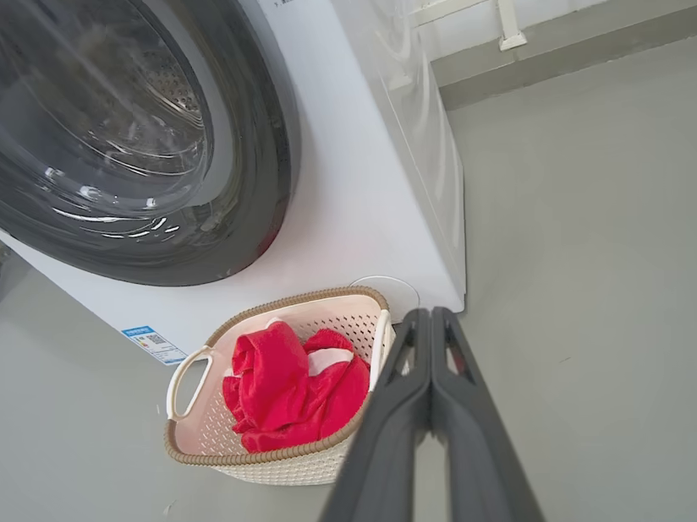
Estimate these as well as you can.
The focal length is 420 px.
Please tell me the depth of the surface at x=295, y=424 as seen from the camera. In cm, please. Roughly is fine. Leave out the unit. 52
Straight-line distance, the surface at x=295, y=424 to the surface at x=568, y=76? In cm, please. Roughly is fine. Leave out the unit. 106
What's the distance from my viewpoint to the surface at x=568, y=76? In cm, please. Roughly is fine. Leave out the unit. 102
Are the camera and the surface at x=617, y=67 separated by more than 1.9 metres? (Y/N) N
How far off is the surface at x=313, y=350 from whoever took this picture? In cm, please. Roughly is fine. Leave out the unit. 61
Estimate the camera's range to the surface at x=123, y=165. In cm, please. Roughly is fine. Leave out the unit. 57
